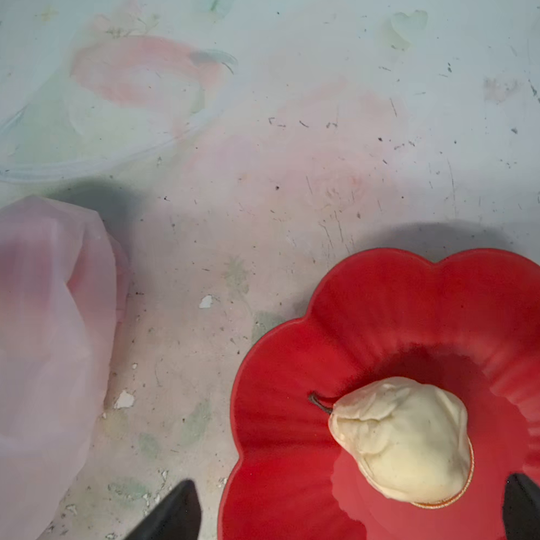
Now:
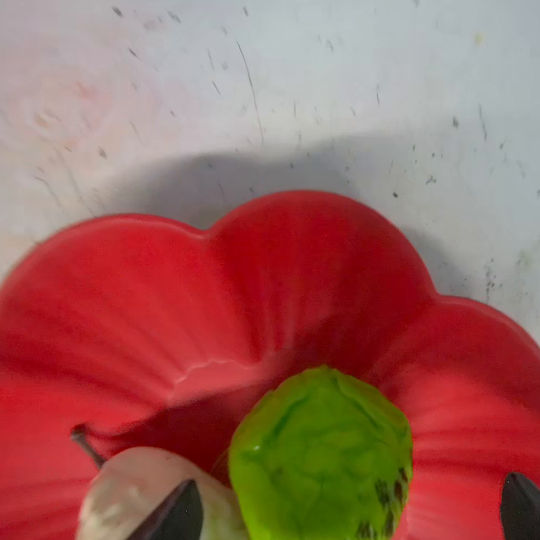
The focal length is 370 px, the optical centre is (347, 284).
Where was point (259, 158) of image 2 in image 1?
[452, 229]
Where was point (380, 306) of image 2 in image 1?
[535, 330]
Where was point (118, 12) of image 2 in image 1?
[380, 139]
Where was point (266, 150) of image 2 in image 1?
[457, 225]
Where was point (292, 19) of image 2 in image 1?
[484, 148]
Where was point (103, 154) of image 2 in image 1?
[359, 216]
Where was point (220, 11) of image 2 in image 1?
[439, 141]
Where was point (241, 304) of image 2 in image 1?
[436, 315]
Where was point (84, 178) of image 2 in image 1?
[346, 228]
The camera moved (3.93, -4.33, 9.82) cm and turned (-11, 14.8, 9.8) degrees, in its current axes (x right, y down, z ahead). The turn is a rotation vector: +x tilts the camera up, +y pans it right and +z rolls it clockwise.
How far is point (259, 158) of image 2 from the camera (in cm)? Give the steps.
In image 1: (452, 229)
Lens distortion: small, but non-square pixels can throw off triangulation
Estimated depth ~ 18.6 cm
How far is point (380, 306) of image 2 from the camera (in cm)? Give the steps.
In image 1: (535, 330)
Lens distortion: small
Corrected for the turn = (535, 330) rotated by (11, -14.8, -9.8) degrees = (426, 236)
Shift in y = 236 - 306 = -70 px
Pixels from centre = 236 - 284 = -48 px
Depth = (focal length * move down - pixels from centre * move ahead) / shift = (370 * (-4.33) - (-48) * 9.82) / (-70) = (-1602.1 - (-471.36)) / (-70) = -1130.74 / (-70) = 16.2 cm
